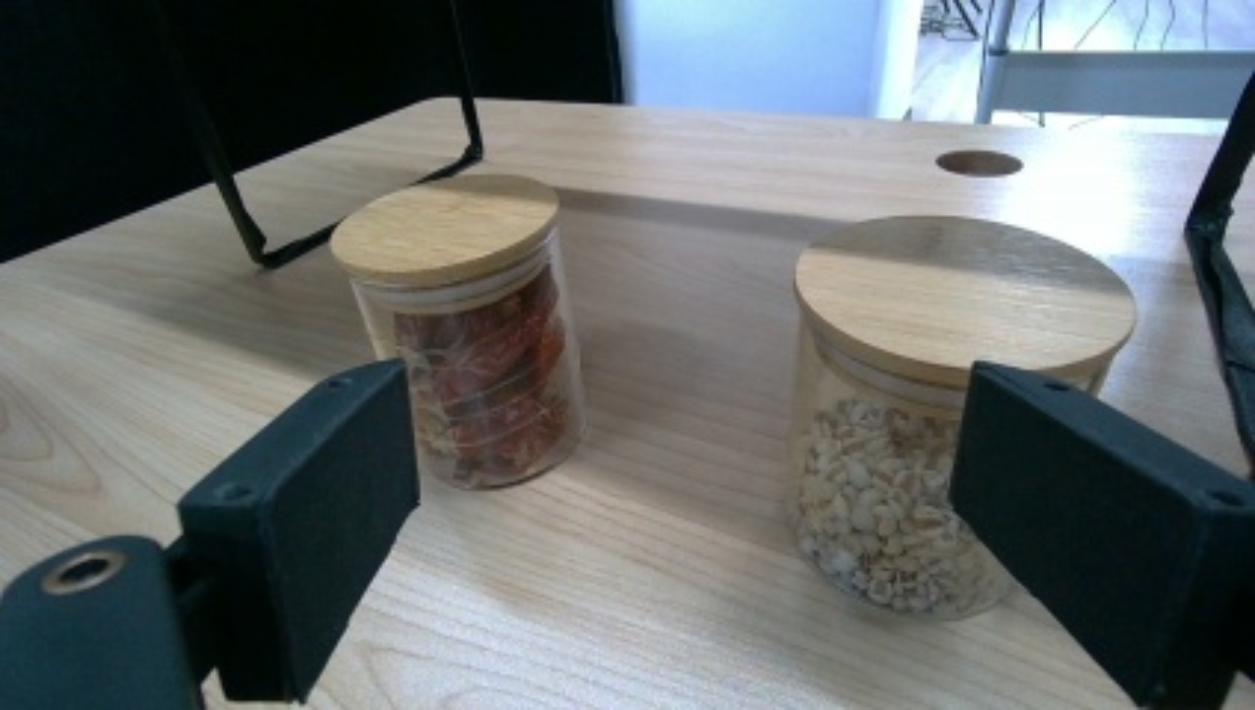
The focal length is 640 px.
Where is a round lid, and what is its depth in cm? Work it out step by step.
Pixel: (930, 291)
Endpoints: (800, 301), (1132, 301)
Apparent size = 1132 - 800 = 332 px
True size ≈ 6.6 cm
Distance = focal length * true size / apparent size = 640 * 6.6 / 332 = 12.7 cm
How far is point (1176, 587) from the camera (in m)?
0.062
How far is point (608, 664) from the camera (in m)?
0.163
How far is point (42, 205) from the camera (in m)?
0.993
